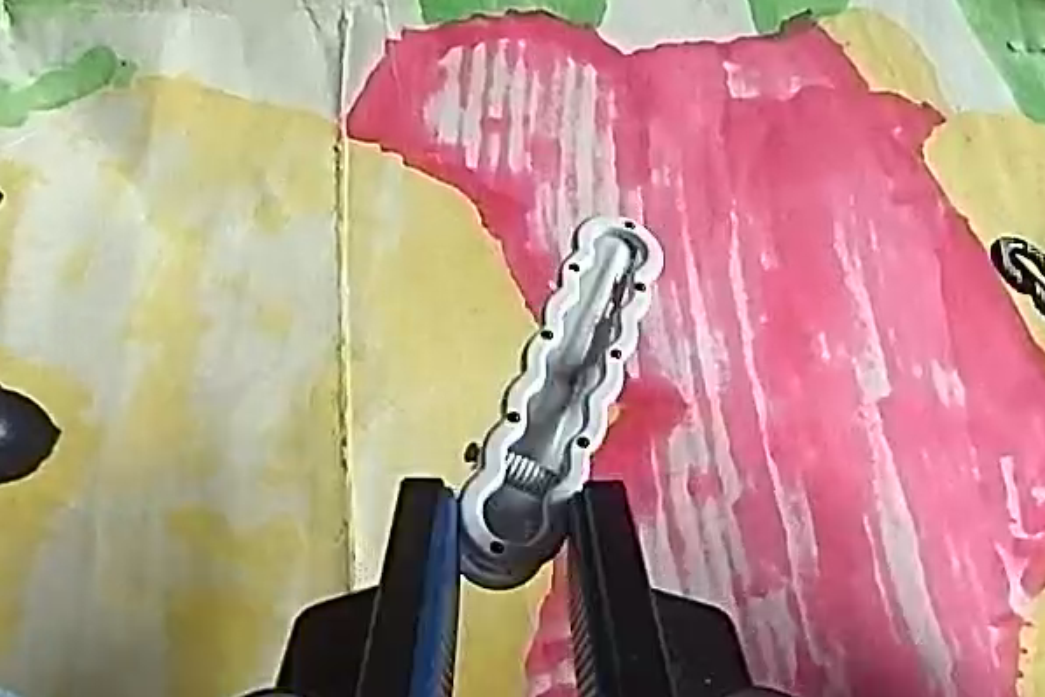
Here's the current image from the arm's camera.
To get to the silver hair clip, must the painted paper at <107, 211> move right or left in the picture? right
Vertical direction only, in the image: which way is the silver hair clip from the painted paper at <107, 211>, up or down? down
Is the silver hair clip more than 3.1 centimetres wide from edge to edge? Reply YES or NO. NO
